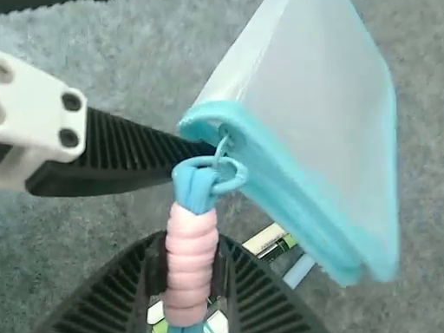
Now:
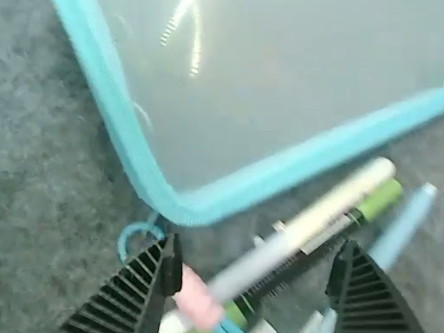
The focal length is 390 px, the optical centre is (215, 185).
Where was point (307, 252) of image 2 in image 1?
hidden
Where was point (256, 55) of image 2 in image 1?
hidden
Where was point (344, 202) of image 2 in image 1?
[276, 235]
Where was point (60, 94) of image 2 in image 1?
hidden
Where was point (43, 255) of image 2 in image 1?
[78, 263]
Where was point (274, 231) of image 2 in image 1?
hidden
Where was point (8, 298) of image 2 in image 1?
[53, 291]
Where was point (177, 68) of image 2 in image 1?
hidden
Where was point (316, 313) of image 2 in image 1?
hidden
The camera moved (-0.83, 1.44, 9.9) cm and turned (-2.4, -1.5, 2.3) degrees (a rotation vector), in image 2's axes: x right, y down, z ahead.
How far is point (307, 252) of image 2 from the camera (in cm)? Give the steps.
Match in image 1: hidden, so can't triangulate
Depth by eye ≈ 18.5 cm
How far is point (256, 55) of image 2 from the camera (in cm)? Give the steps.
Match in image 1: hidden, so can't triangulate
Depth by eye ≈ 19.5 cm
